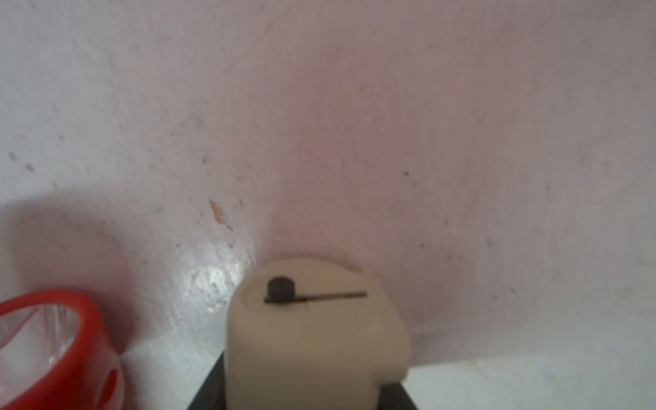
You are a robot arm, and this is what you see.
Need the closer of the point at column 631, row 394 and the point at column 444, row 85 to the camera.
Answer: point at column 444, row 85
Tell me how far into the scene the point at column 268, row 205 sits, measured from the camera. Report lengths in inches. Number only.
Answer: 3.1
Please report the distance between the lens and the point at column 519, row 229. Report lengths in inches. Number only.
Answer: 3.2
